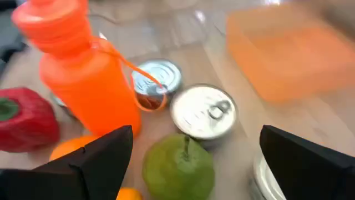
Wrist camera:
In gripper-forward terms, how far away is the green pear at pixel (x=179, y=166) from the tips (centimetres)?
3.5
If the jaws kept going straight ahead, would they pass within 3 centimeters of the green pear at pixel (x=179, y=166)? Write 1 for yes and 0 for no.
0
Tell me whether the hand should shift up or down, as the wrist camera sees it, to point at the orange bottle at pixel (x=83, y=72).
up
